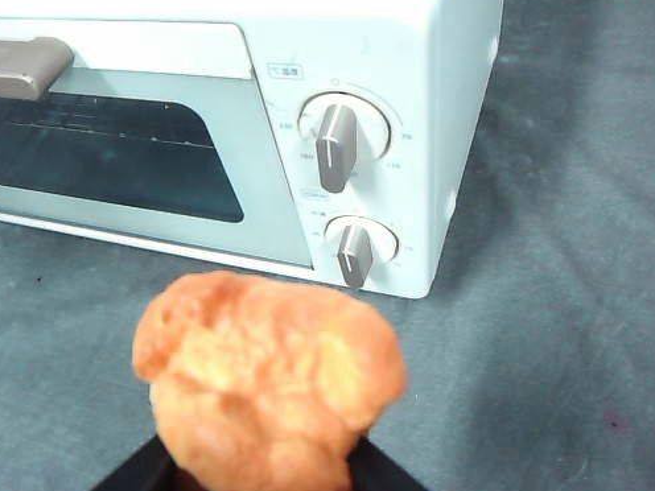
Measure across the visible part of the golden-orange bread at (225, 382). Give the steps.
Physical span ≈ 4.2 cm
Edge pixels: (134, 346), (358, 436)
Span in the image = √((358 - 134)² + (436 - 346)²) = 241 px
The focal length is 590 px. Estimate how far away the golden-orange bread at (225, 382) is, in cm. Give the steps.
Depth = focal length · physical span / span in the image = 590 · 4.2 / 241 = 10.3 cm
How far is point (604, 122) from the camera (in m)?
0.389
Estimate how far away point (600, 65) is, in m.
0.413
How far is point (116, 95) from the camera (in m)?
0.266
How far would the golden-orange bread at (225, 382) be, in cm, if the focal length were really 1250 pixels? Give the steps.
Depth = focal length · physical span / span in the image = 1250 · 4.2 / 241 = 21.8 cm
